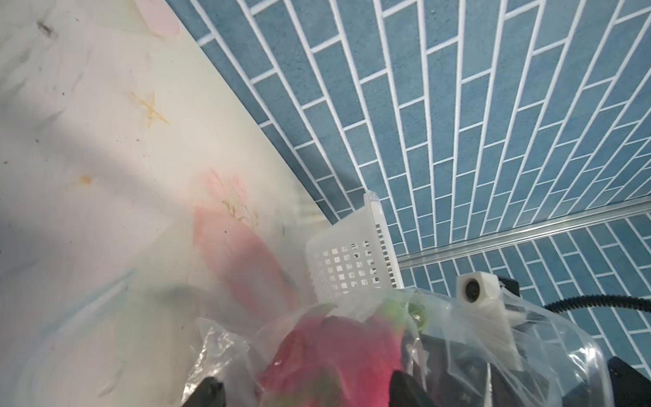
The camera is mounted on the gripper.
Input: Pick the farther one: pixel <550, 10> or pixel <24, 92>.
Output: The farther one is pixel <550, 10>.
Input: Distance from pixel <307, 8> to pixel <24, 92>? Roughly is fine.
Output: It's about 24 cm.
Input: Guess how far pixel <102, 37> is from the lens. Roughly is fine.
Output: About 17 cm.
